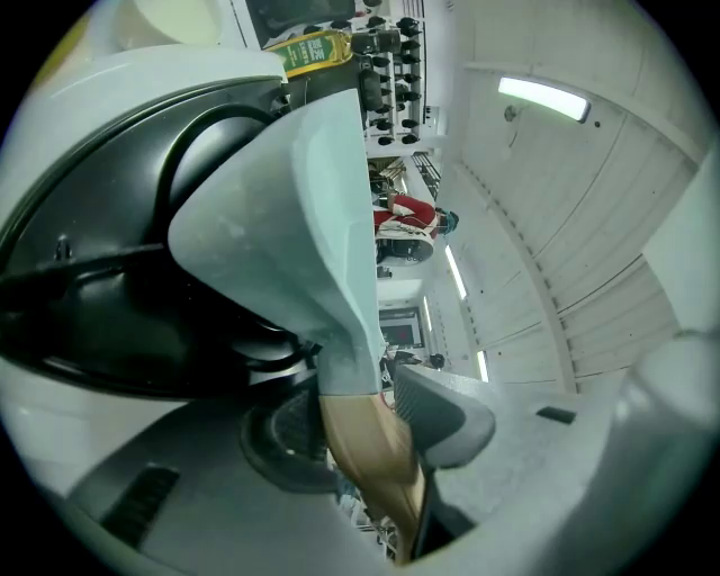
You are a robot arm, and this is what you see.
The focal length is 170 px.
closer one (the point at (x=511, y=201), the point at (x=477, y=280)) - The point at (x=511, y=201).
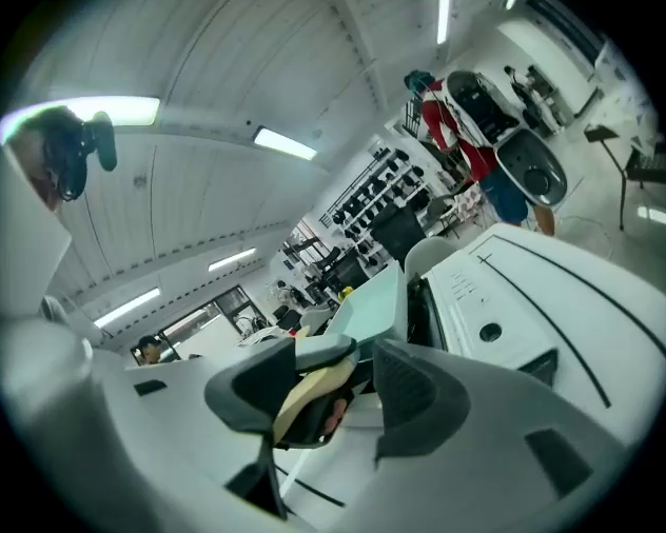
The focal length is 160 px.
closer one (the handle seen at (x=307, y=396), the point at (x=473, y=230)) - The handle seen at (x=307, y=396).
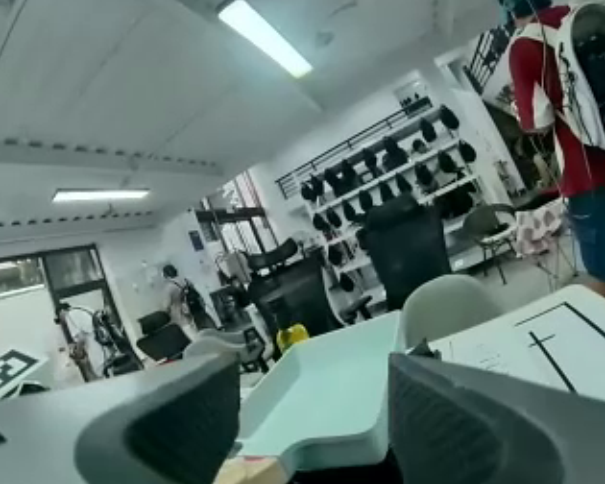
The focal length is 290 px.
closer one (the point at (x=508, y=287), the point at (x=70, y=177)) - The point at (x=508, y=287).
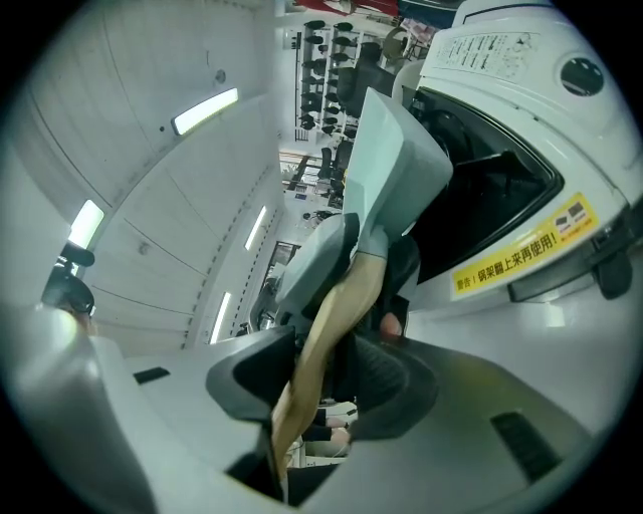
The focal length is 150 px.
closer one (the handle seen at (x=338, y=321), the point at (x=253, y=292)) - The handle seen at (x=338, y=321).
